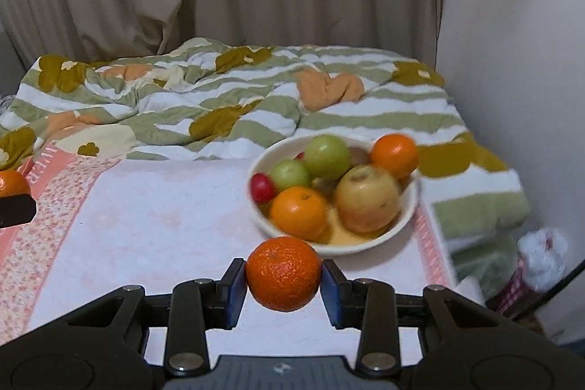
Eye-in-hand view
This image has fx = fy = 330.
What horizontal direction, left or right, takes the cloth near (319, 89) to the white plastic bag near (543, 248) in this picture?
right
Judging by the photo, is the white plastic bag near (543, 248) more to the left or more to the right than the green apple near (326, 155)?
right
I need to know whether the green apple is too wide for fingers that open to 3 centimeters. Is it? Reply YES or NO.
YES
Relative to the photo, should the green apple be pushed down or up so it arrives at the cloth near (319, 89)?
up
